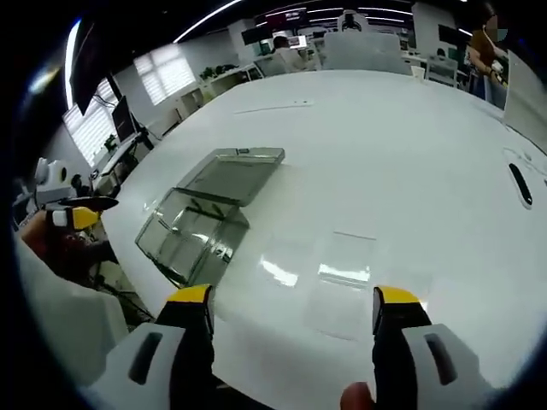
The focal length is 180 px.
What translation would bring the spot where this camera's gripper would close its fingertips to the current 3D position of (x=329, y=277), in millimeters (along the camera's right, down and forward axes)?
(30, 14, 38)

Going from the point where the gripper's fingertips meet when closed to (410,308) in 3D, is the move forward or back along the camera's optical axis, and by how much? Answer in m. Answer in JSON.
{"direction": "back", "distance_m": 0.061}

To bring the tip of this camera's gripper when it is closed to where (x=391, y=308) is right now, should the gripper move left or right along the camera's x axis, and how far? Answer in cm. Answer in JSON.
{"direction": "right", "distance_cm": 4.3}

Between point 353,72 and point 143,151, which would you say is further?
point 143,151

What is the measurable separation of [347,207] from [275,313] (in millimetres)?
146

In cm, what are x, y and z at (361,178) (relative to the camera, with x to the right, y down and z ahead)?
(10.4, -4.1, 23.4)

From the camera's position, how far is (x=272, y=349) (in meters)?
0.130

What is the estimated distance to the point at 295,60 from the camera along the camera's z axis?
1626 mm

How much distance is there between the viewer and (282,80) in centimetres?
78.0

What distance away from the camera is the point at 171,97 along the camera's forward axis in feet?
10.961

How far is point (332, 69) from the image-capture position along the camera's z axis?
83.7cm

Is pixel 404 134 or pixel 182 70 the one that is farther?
pixel 182 70

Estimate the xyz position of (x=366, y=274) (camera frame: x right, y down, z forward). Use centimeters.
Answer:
(7.7, 6.7, 15.7)

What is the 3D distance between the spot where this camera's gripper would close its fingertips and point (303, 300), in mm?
46

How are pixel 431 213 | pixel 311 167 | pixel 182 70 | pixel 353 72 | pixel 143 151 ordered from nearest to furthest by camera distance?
1. pixel 431 213
2. pixel 311 167
3. pixel 353 72
4. pixel 143 151
5. pixel 182 70

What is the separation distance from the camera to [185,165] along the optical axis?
405mm

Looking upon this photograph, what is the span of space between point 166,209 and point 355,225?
0.956 feet

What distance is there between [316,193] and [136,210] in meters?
0.454

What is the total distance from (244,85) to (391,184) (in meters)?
1.176

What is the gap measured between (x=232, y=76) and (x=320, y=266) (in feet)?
15.908

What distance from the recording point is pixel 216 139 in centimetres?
44.5

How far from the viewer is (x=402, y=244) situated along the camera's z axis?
0.163 m

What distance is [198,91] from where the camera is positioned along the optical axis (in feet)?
11.468

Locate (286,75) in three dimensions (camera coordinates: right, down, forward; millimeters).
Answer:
(-6, -793, 872)

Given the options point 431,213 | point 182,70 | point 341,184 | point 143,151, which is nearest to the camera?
point 431,213

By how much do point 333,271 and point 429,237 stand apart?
4.71 inches
